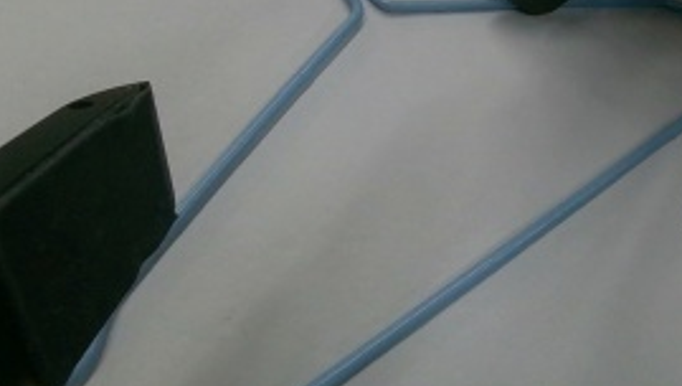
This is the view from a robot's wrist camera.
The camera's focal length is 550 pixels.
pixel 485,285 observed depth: 16 cm
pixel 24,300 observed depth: 7 cm
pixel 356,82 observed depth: 19 cm
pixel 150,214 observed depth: 9 cm
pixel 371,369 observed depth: 15 cm
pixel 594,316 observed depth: 16 cm
